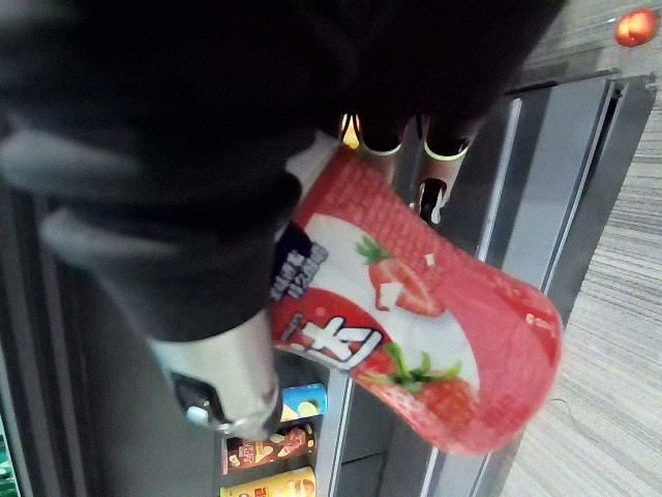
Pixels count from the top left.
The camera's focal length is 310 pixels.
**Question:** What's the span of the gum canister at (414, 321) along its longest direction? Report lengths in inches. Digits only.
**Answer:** 3.1

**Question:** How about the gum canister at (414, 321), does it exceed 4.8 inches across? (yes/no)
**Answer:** no

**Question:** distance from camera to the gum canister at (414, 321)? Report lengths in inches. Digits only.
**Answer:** 3.4

